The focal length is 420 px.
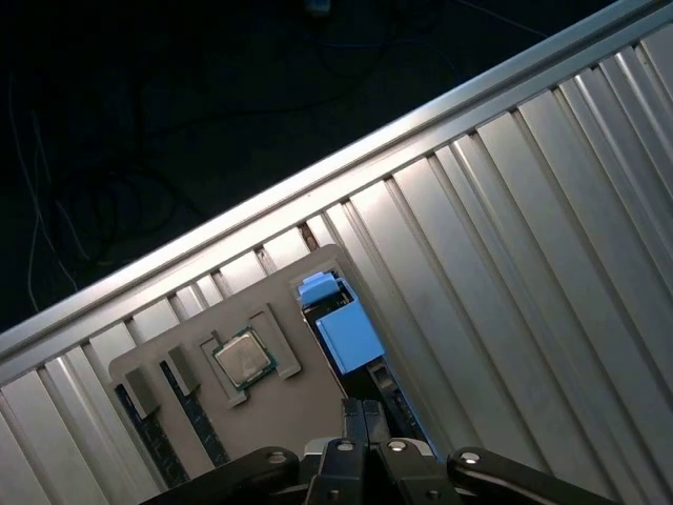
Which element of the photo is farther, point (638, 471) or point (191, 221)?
point (191, 221)

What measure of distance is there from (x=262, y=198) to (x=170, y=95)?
0.990 meters

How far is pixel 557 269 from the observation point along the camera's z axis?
342mm

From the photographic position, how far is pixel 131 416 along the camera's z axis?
29.8cm

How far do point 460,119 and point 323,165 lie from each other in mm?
119

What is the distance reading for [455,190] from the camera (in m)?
0.340

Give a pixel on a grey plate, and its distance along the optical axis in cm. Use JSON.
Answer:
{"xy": [294, 410], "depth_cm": 32.7}

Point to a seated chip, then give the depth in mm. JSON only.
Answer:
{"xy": [242, 359], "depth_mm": 315}

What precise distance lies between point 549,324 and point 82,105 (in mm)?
1284

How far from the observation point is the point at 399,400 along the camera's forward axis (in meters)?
0.183

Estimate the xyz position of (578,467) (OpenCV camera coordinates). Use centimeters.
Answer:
(20.0, 17.3, 34.0)

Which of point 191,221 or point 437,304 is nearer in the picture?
point 437,304

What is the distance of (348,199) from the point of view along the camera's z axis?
34.1 cm

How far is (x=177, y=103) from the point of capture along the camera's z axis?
1147 mm

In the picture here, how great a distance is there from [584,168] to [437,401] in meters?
0.228

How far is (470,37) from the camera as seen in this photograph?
1.185m

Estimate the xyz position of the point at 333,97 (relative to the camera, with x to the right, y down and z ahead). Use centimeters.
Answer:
(-0.8, -45.2, 116.6)

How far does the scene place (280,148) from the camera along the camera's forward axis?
1.161 meters

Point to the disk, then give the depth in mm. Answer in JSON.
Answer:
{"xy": [342, 330], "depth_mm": 177}

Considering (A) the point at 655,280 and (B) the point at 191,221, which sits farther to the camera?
(B) the point at 191,221
